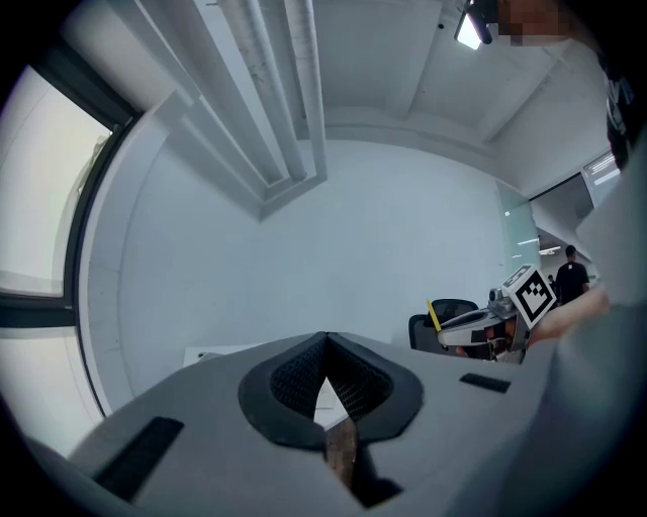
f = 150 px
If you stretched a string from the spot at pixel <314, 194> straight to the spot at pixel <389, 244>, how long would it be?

roughly 0.729 m

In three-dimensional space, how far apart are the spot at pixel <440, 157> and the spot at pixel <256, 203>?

roughly 1.866 m

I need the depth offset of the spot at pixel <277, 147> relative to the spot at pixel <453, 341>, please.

roughly 0.798 m

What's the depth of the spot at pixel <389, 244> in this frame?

roughly 1.101 m

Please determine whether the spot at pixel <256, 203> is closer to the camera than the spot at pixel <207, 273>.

no

